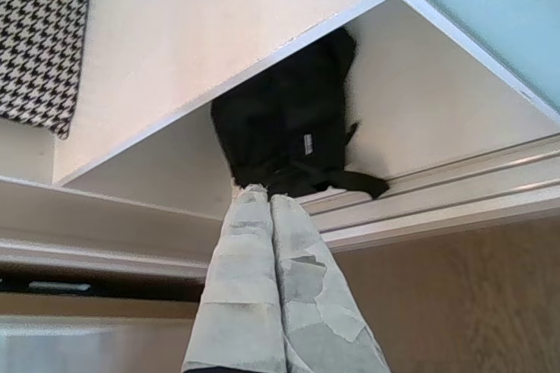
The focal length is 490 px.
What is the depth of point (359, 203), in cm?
96.3
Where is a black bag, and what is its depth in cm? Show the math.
Pixel: (281, 112)
Edges: (221, 144), (346, 116)
Size in the image = √((346 − 221)² + (144 − 116)²) = 128 px
Actual size ≈ 28.5 cm
Distance = focal length × actual size ÷ size in the image = 490 × 28.5 ÷ 128 = 109.1 cm
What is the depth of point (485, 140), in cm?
79.5
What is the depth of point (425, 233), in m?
0.914
